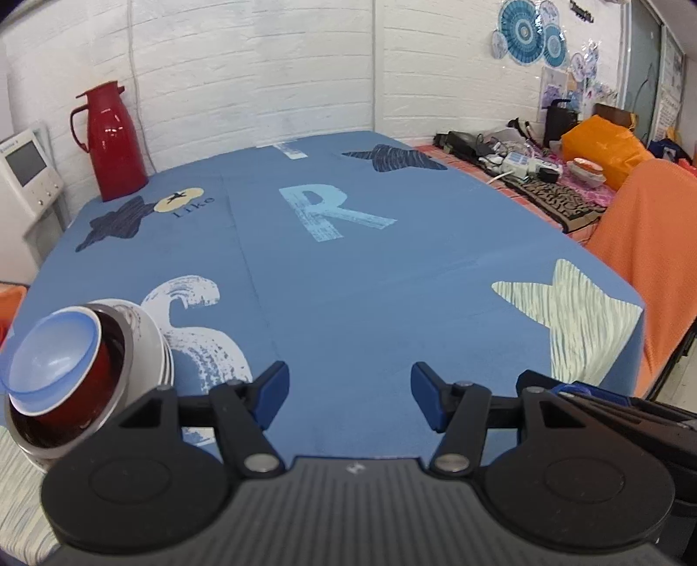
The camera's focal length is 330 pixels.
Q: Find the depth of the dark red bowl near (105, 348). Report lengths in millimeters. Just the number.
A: 190
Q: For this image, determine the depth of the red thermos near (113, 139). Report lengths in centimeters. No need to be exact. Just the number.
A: 54
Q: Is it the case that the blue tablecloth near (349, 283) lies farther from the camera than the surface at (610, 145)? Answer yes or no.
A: no
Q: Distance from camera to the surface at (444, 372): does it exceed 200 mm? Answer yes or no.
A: yes
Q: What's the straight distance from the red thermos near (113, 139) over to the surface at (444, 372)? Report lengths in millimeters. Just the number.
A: 817
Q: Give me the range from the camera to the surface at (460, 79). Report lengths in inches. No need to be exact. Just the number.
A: 37
